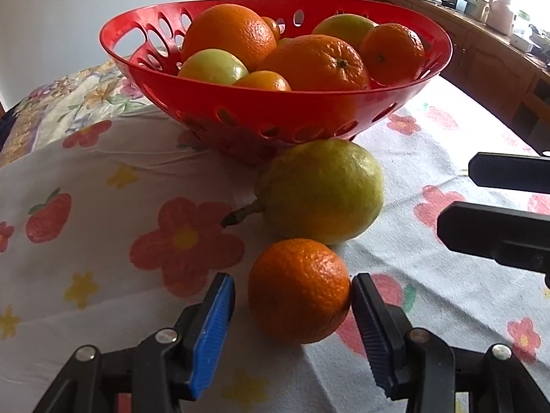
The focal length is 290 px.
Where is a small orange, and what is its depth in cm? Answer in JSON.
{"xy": [298, 291], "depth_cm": 10.2}
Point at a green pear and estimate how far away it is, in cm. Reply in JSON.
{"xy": [325, 190], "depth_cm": 12.6}
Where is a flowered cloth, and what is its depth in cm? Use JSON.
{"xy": [85, 252], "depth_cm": 14.6}
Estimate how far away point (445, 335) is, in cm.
13.2
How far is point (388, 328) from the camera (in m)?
0.08
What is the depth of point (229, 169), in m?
0.20
